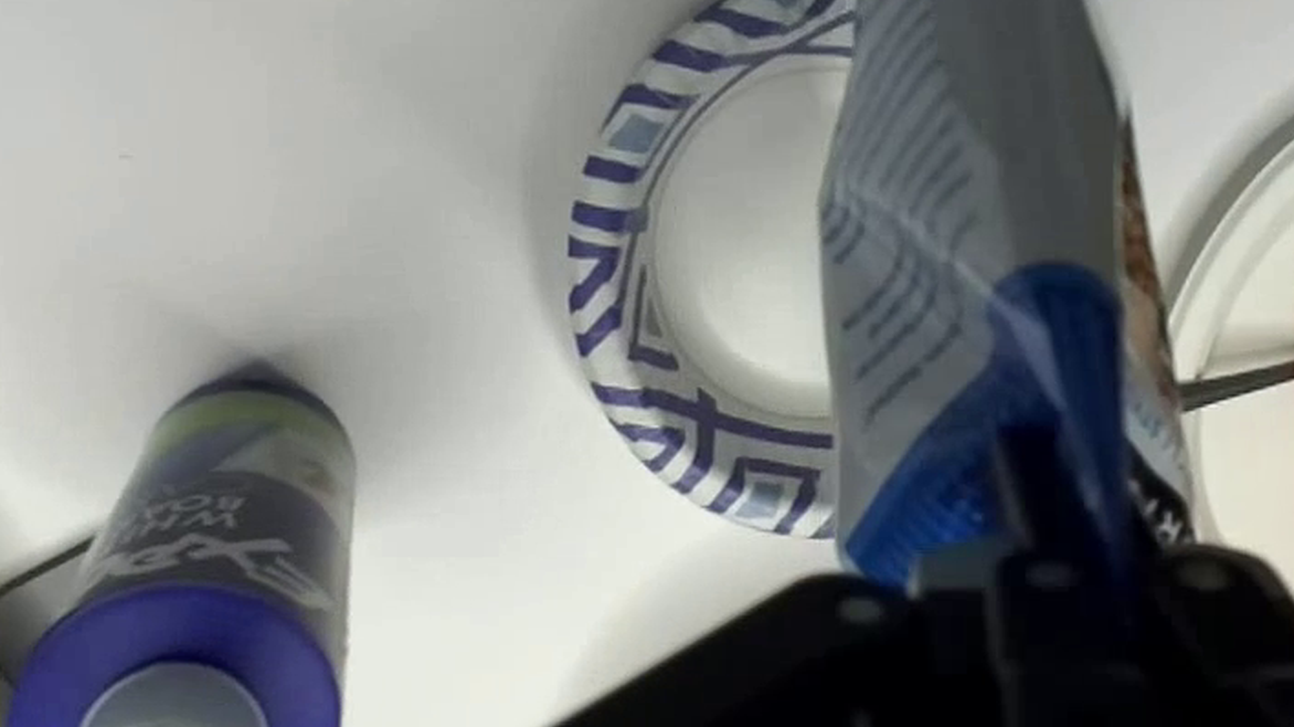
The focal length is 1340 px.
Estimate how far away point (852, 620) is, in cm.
11.7
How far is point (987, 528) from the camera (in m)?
0.15
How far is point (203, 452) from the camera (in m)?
0.29
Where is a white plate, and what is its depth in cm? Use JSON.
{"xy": [697, 282], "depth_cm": 36.8}
